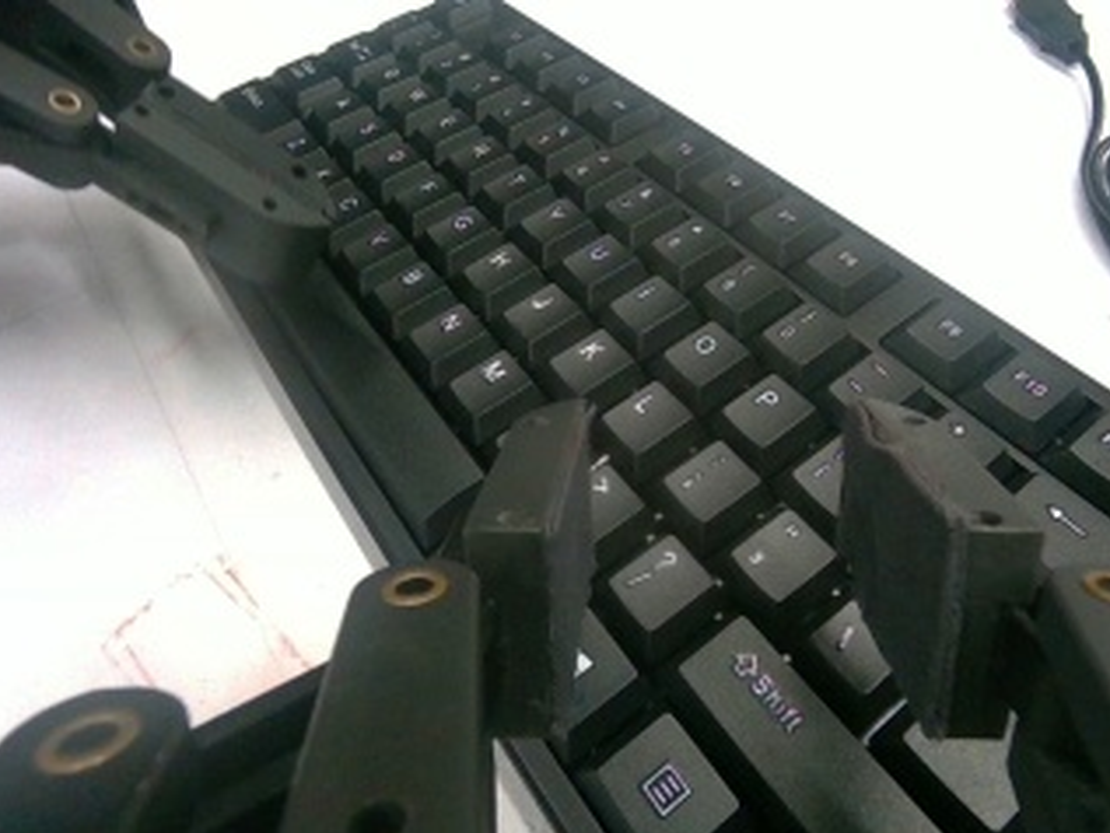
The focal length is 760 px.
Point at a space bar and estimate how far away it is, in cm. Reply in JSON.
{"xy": [421, 463], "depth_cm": 14.9}
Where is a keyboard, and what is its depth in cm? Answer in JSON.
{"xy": [576, 253], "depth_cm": 17.7}
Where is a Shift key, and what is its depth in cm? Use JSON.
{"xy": [772, 733], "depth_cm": 11.3}
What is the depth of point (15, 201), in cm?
24.4
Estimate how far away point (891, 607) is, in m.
0.08
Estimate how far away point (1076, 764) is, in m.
0.06
